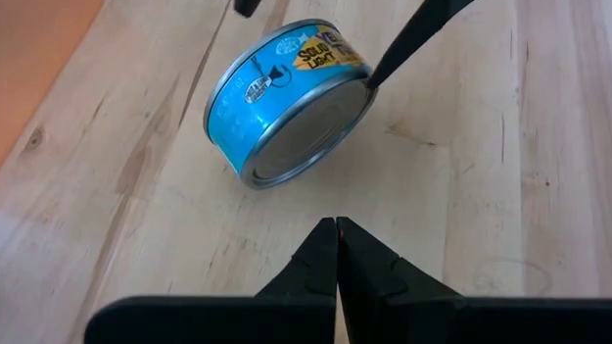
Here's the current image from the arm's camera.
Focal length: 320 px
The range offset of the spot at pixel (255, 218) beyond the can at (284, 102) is 6.5 cm.
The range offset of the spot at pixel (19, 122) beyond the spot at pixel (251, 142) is 6.8 cm.
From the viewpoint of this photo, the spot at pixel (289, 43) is 12.5 cm away.
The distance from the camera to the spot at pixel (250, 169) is 13.5 cm.
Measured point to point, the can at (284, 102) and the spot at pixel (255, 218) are 8.7 cm apart.
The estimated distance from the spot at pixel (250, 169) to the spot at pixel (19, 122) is 16.6 cm.
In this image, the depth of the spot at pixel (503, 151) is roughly 20.7 cm.
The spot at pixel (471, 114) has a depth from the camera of 21.6 cm.
